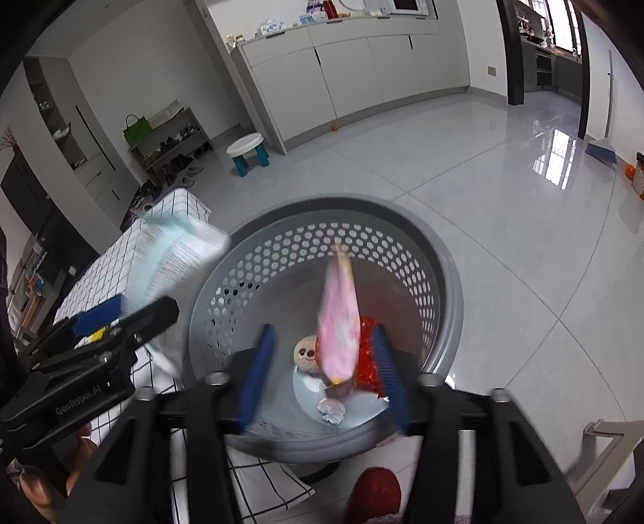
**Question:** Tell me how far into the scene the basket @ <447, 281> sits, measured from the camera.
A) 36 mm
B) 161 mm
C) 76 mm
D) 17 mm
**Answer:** B

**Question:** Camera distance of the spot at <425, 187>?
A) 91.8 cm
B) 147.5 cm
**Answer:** A

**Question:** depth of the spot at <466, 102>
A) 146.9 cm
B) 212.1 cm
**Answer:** A

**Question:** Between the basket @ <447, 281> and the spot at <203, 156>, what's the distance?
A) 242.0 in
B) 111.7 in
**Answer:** B

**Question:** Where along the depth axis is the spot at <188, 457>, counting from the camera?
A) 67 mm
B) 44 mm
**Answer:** B

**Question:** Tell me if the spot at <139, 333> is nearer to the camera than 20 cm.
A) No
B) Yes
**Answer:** B

